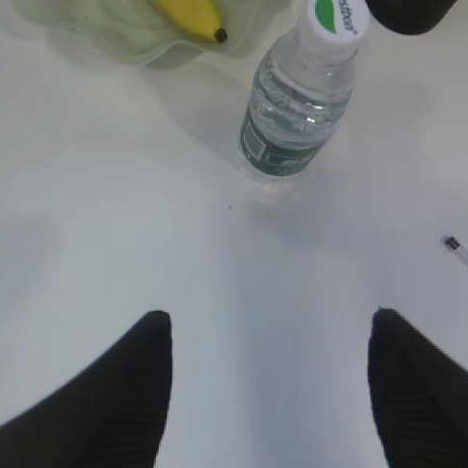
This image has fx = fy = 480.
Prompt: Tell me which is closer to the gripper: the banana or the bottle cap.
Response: The closer one is the bottle cap.

